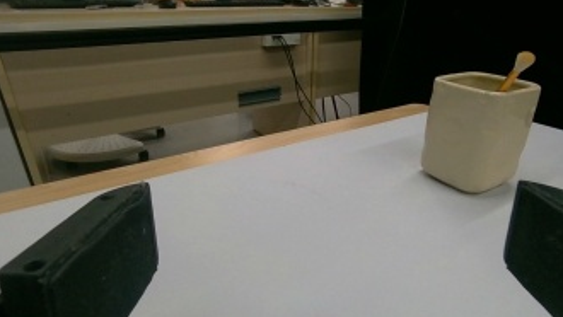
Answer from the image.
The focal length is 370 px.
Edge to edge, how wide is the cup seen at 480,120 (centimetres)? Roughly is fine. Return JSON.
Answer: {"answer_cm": 10}
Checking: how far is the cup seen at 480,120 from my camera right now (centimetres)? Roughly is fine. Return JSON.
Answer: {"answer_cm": 34}
